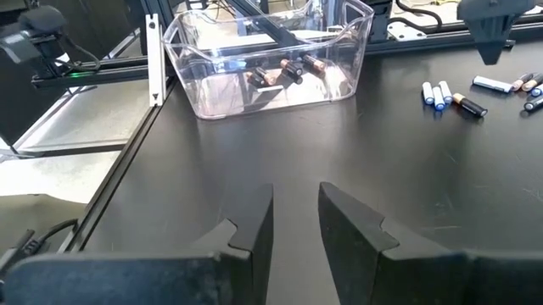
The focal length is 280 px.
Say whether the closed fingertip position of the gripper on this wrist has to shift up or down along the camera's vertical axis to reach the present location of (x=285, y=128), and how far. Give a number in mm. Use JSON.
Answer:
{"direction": "up", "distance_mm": 49}

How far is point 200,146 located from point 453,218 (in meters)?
0.27

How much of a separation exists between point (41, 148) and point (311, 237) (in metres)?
2.29

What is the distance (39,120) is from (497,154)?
277.2 cm

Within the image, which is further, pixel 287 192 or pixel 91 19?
pixel 91 19

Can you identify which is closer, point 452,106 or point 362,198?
point 362,198

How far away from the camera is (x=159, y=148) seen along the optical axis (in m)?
0.34

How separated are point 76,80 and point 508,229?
657mm

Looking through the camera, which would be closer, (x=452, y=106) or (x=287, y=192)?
(x=287, y=192)

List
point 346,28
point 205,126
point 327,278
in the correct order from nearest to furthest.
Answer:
point 327,278, point 346,28, point 205,126

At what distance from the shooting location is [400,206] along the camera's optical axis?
0.24m

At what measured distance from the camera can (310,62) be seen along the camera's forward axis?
334mm

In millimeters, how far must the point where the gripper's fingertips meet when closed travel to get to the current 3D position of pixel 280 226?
133

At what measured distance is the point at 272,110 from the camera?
14.91 inches

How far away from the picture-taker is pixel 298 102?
37.4 centimetres

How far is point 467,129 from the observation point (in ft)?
0.99

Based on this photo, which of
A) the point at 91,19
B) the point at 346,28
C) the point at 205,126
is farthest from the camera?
the point at 91,19

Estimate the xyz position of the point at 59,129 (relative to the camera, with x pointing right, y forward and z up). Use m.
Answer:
(-1.575, 2.044, 0.177)

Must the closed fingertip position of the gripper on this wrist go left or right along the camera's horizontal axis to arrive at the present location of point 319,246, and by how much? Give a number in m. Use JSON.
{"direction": "right", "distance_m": 0.028}

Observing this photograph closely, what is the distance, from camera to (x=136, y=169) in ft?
1.04

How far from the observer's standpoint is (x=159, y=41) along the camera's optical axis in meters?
0.44

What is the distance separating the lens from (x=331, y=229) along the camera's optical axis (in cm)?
8.9

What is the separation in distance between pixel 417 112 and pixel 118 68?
534 mm

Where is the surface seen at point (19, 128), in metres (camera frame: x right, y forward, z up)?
(-1.812, 1.978, 0.178)

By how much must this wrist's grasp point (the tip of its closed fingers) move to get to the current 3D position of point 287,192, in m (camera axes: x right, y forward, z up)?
(0.006, 0.154, -0.020)

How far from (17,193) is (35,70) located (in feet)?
4.82

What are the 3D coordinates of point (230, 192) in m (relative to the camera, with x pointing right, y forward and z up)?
(-0.039, 0.271, -0.039)
